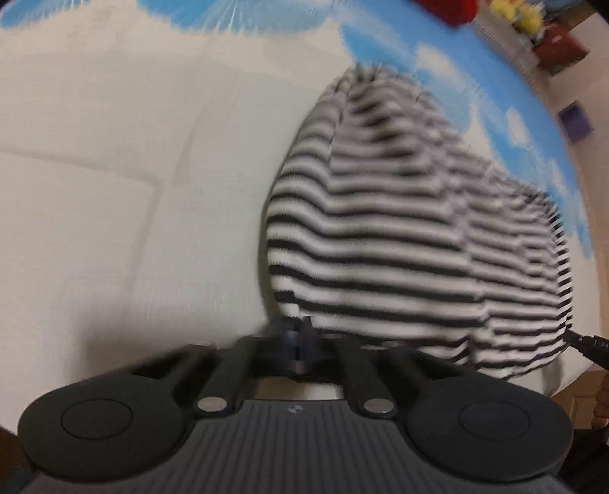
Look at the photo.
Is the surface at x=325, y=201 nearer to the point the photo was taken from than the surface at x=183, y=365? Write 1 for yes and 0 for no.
0
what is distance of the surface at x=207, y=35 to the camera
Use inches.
I'd say 8.7 inches.
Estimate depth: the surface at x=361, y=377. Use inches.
That's 2.9 inches.
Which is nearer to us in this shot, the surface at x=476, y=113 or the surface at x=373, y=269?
It's the surface at x=373, y=269.
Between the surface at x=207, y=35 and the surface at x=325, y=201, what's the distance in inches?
9.1 inches
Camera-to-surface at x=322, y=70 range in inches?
That's 10.2 inches.
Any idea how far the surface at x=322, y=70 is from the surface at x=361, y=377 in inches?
Somewhere around 11.8 inches.
